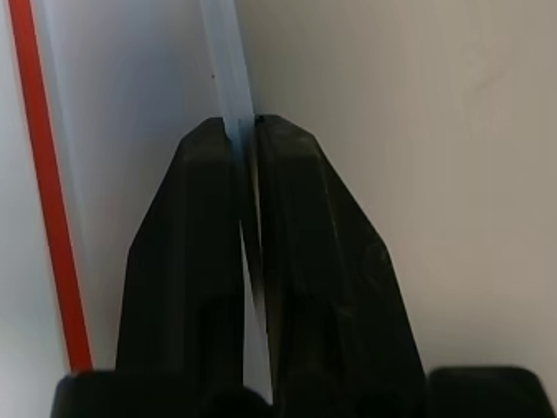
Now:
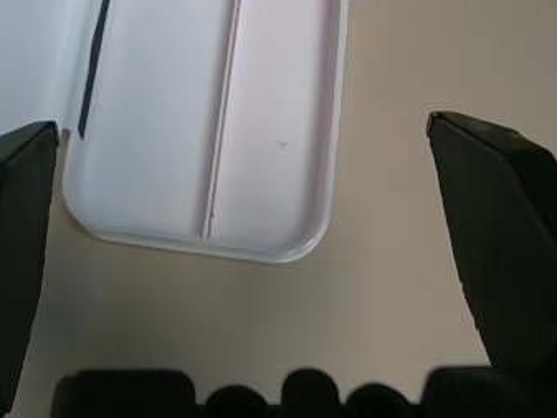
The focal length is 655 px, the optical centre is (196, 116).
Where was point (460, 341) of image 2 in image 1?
out of view
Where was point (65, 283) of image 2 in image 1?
out of view
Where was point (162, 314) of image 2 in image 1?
out of view
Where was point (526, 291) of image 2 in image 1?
on the gripper
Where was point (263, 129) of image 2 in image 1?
hidden
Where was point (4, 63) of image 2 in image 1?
out of view
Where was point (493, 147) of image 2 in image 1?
on the gripper
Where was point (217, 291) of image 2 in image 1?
out of view
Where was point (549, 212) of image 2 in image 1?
on the gripper
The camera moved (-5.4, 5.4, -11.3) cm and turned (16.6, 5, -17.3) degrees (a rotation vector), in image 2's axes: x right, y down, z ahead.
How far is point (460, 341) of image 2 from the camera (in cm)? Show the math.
Same point in image 1: out of view, so can't triangulate
Depth ~ 20.2 cm
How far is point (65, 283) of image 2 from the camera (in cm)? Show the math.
Same point in image 1: out of view, so can't triangulate
Depth ~ 21.0 cm
